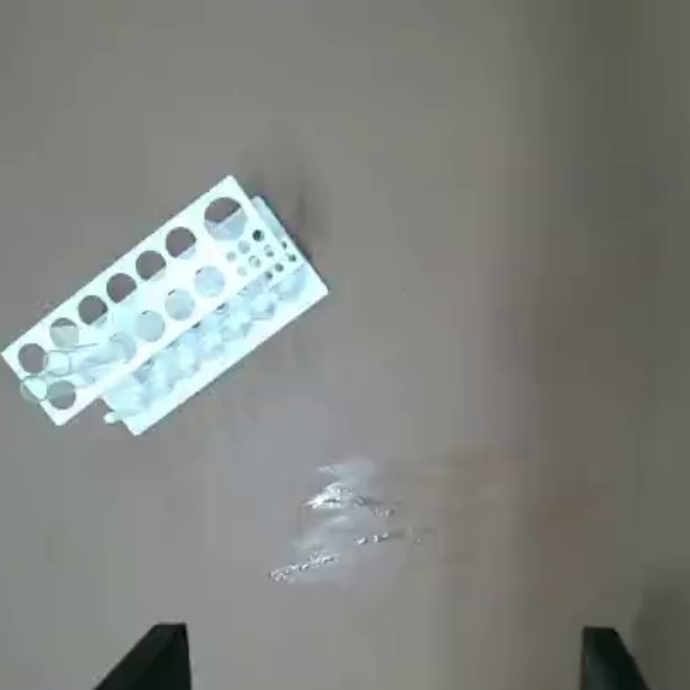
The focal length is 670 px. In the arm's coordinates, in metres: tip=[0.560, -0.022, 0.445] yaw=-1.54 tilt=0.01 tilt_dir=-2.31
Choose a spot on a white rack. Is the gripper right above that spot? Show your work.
White rack: at (218, 278)
Where the gripper would land: (419, 410)
Error right in the image ≈ -0.143 m
Error up in the image ≈ 0.108 m
Image right, in the arm's axes = (cos(yaw), sin(yaw)) = (cos(-1.54), sin(-1.54)) = (0.031, -1.000)
Image up, in the arm's axes = (-sin(yaw), cos(yaw)) = (1.000, 0.031)
Move = error right · image right + error up · image up = -0.143 · (0.031, -1.000) + 0.108 · (1.000, 0.031) = (0.104, 0.146) m
New position = tip + move = (0.560, -0.022) + (0.104, 0.146) = (0.664, 0.124) m
Length of the move = √(0.104² + 0.146²) = 0.179 m
Lined up (within 0.02 m)? 0.179 ≥ 0.02, so no
